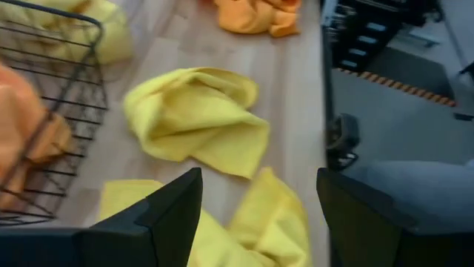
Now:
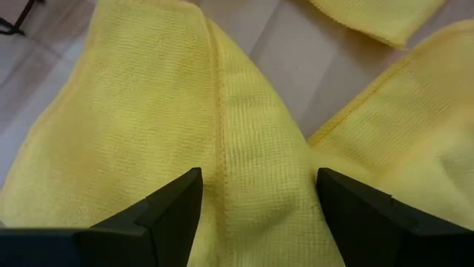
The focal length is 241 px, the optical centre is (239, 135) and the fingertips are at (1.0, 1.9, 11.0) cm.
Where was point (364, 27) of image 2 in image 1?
[235, 173]
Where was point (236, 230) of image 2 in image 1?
out of view
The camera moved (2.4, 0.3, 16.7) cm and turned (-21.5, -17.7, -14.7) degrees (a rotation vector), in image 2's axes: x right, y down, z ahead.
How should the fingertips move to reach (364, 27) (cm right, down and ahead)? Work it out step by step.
Same point in image 1: (235, 173)
Lens distortion: small
With the camera's turn undone = (235, 173) rotated by (21.5, 17.7, 14.7) degrees = (314, 89)
Disparity in y = 89 − 27 = 62 px
Pixels from centre = 89 − 135 = -46 px
Depth = (focal length × move down − pixels from centre × move ahead) / disparity = (241 × 0.3 − (-46) × 16.7) / 62 = (72.3 − (-768.2)) / 62 = 840.5 / 62 = 13.6 cm
Right of the camera = (x − centre x) × depth / focal length = (364 − 239) × 13.6 / 241 = 7.1 cm
Down from the camera = (y − centre y) × depth / focal length = (27 − 135) × 13.6 / 241 = -6.1 cm
Offset = (right, down, depth) − fingertips = (7.1, -6.1, 13.6) − (1.0, 1.9, 11.0) = (6.1, -8.0, 2.6) cm
Would closing now pinch that exact spot? no
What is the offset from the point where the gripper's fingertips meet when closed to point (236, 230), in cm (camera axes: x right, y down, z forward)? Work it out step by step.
Same point in image 1: out of view, so can't triangulate
Estimated depth ≈ 10.1 cm
Right of the camera = (x − centre x) × depth / focal length = (236 − 239) × 10.1 / 241 = -0.1 cm
Down from the camera = (y − centre y) × depth / focal length = (230 − 135) × 10.1 / 241 = 4.0 cm
Offset = (right, down, depth) − fingertips = (-0.1, 4.0, 10.1) − (1.0, 1.9, 11.0) = (-1.1, 2.1, -0.9) cm
Would closing now pinch that exact spot? maybe
